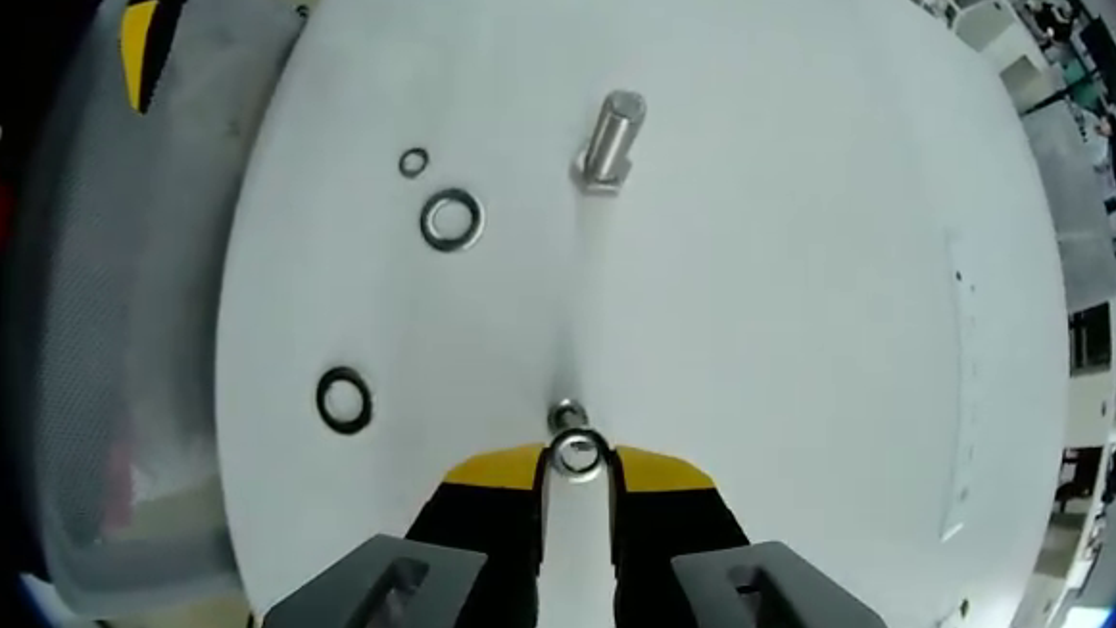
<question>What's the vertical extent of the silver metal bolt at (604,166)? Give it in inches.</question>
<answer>2.6in</answer>
